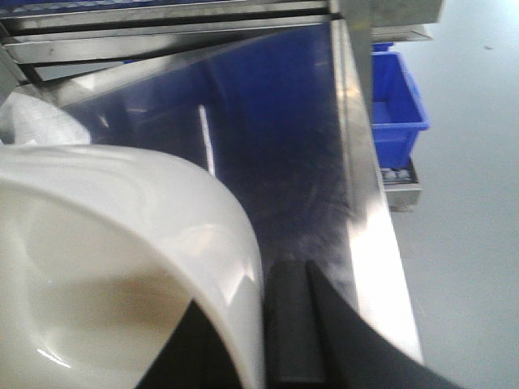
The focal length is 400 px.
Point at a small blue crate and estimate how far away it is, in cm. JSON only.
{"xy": [397, 101], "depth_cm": 128.6}
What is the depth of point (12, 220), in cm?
14.9
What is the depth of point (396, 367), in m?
0.07
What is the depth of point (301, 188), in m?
0.41
